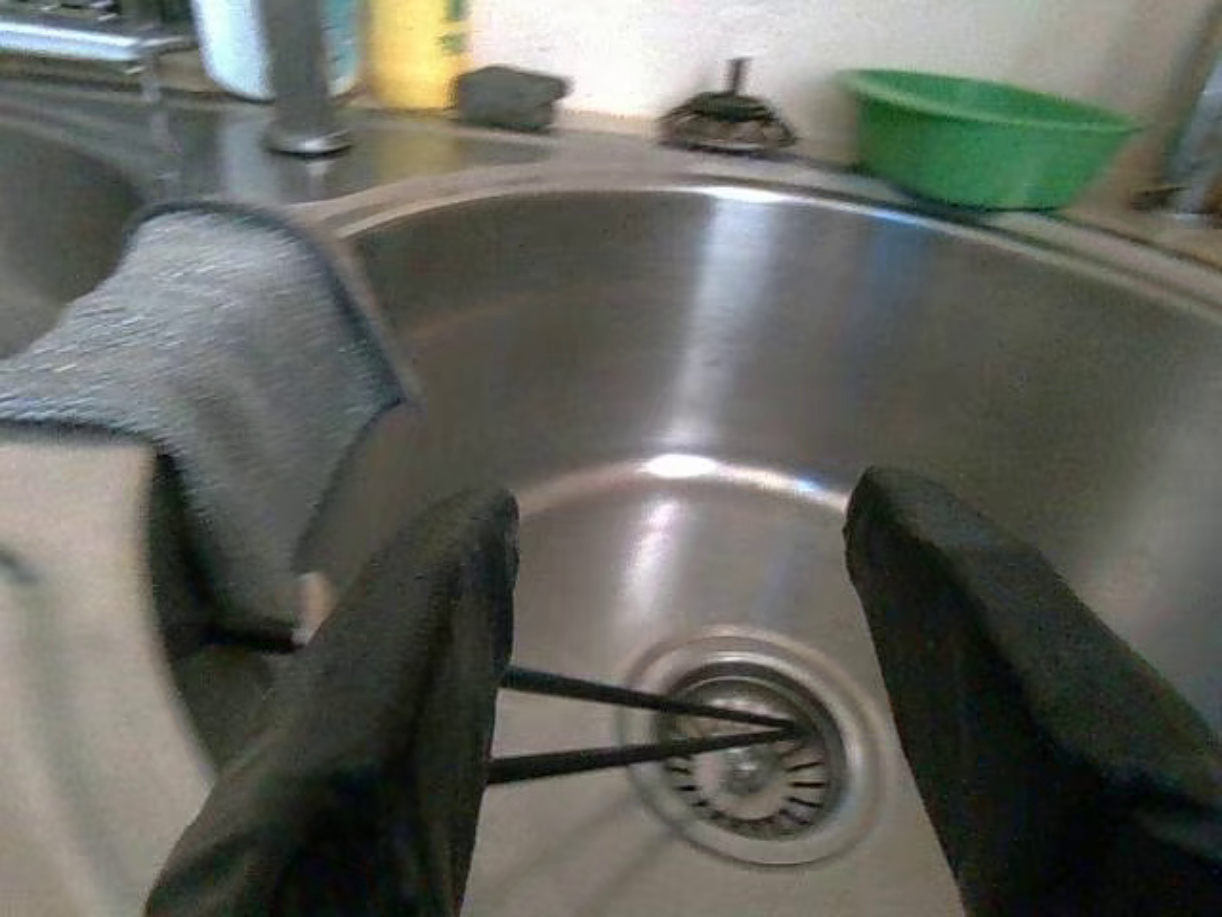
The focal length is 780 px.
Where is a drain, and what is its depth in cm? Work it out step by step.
Pixel: (783, 803)
Edge pixels: (753, 634), (757, 861)
Apparent span = sqrt((757 - 753)**2 + (861 - 634)**2) = 227 px
True span ~ 10.4 cm
Depth = focal length * true span / apparent span = 780 * 10.4 / 227 = 35.7 cm
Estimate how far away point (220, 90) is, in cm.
38.0
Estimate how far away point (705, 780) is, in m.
0.352
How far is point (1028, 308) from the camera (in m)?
0.358
